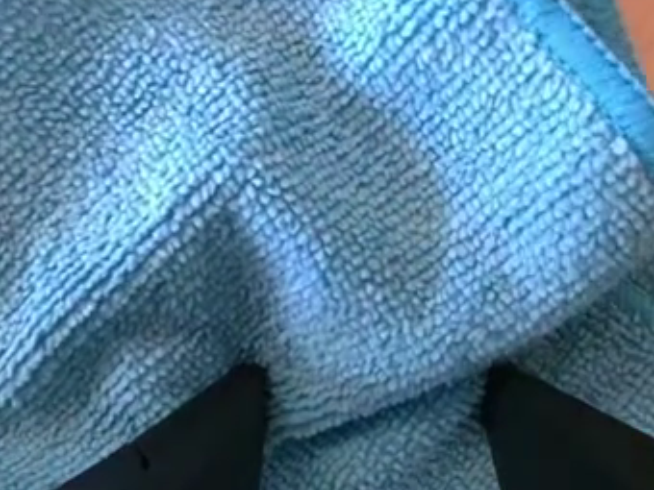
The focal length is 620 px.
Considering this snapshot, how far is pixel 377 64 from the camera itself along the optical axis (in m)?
0.091

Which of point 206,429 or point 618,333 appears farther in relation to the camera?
point 618,333

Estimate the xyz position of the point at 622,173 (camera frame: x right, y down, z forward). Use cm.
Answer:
(3.9, -0.9, 8.2)

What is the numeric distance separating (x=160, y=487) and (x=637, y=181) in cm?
6.9

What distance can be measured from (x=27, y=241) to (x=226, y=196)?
32 mm

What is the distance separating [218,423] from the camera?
79mm

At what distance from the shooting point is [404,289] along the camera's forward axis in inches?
3.56

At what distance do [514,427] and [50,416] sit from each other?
2.78 inches

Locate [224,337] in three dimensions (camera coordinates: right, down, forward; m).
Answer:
(-0.016, 0.014, 0.096)

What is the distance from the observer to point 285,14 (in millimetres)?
95

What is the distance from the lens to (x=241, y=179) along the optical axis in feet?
0.288

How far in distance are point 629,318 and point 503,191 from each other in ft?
0.110

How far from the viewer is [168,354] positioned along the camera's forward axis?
9.4cm

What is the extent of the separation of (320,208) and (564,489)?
49 mm

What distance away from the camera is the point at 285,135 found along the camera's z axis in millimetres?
91

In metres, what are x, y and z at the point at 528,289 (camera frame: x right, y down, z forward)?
(0.028, 0.006, 0.087)

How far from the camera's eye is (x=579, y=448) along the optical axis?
73mm

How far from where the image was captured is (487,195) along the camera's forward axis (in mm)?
88

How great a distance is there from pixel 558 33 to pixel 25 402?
9.2 cm
